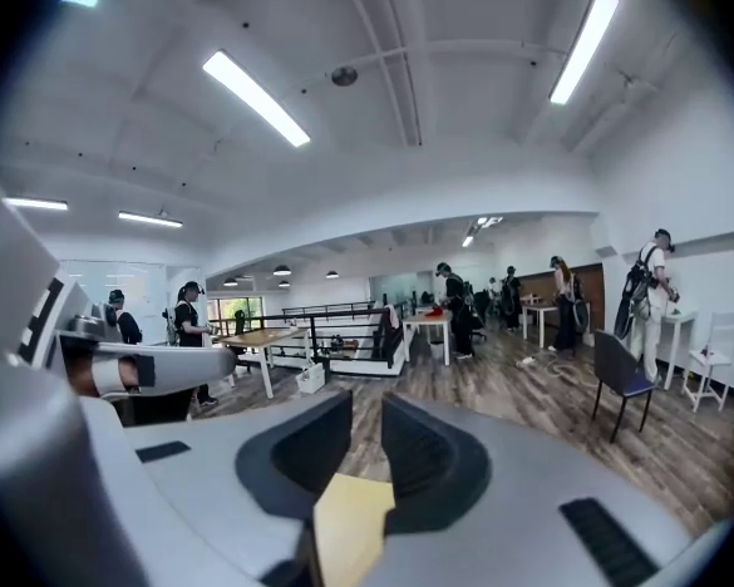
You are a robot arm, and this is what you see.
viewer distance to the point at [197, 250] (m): 4.0
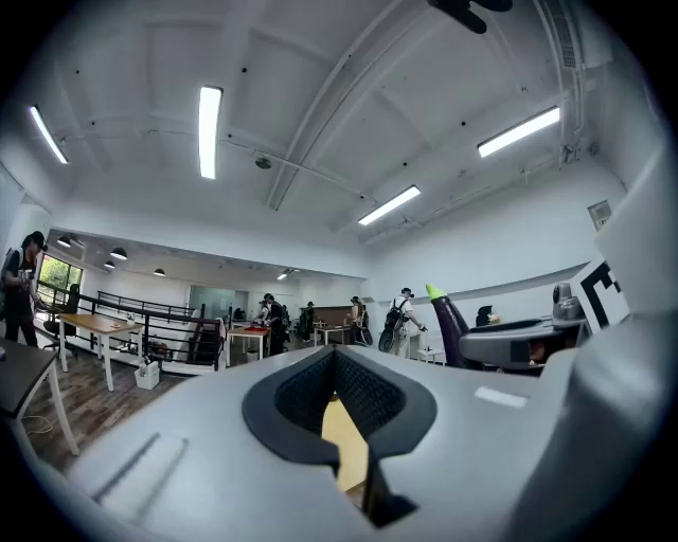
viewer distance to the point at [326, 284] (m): 6.6
